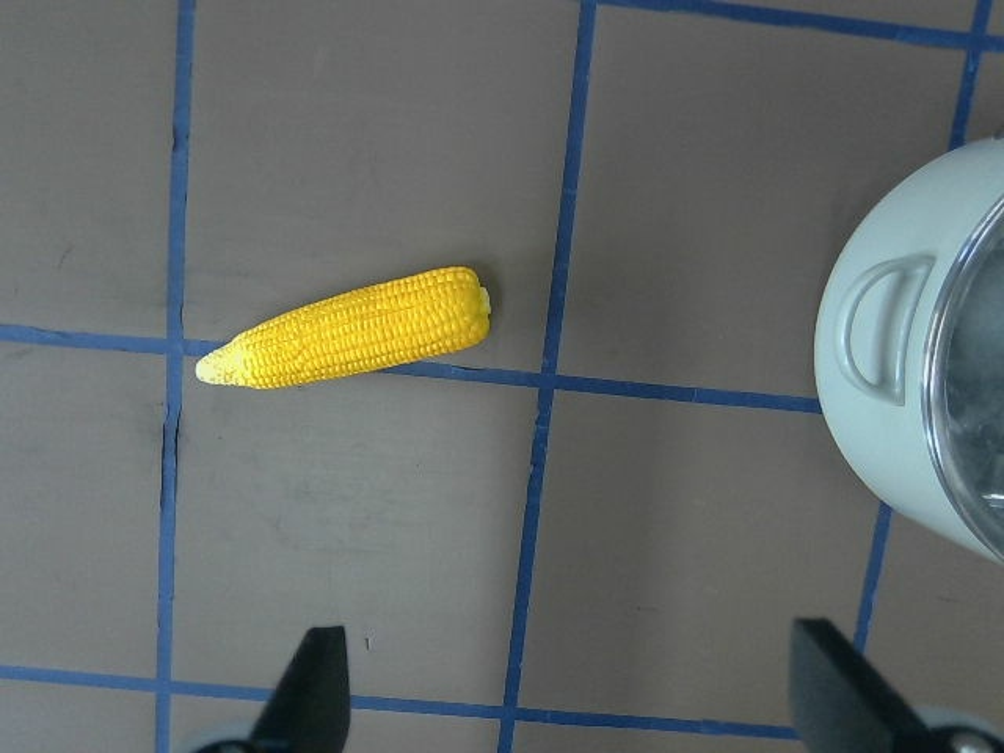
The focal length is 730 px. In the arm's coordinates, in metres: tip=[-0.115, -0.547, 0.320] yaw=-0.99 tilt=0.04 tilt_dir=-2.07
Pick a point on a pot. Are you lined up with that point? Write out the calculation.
Pot: at (894, 392)
Going straight down, the gripper lands at: (515, 397)
Error right in the image ~ 0.181 m
Error up in the image ~ 0.020 m
Image right, in the arm's axes = (cos(yaw), sin(yaw)) = (cos(-0.99), sin(-0.99)) = (0.549, -0.836)
Image up, in the arm's axes = (-sin(yaw), cos(yaw)) = (0.836, 0.549)
Move = error right * image right + error up * image up = 0.181 * (0.549, -0.836) + 0.020 * (0.836, 0.549) = (0.116, -0.140) m
New position = tip + move = (-0.115, -0.547) + (0.116, -0.140) = (0.001, -0.687) m
Distance to move = sqrt(0.116**2 + (-0.140)**2) = 0.182 m
Lined up (within 0.02 m)? 0.182 >= 0.02, so no
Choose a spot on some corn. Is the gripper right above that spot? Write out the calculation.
Corn: at (353, 330)
Going straight down, the gripper lands at: (515, 397)
Error right in the image ~ -0.095 m
Error up in the image ~ 0.049 m
Image right, in the arm's axes = (cos(yaw), sin(yaw)) = (cos(-0.99), sin(-0.99)) = (0.549, -0.836)
Image up, in the arm's axes = (-sin(yaw), cos(yaw)) = (0.836, 0.549)
Move = error right * image right + error up * image up = -0.095 * (0.549, -0.836) + 0.049 * (0.836, 0.549) = (-0.011, 0.106) m
New position = tip + move = (-0.115, -0.547) + (-0.011, 0.106) = (-0.126, -0.441) m
Distance to move = sqrt((-0.011)**2 + 0.106**2) = 0.107 m
Lined up (within 0.02 m)? 0.107 >= 0.02, so no
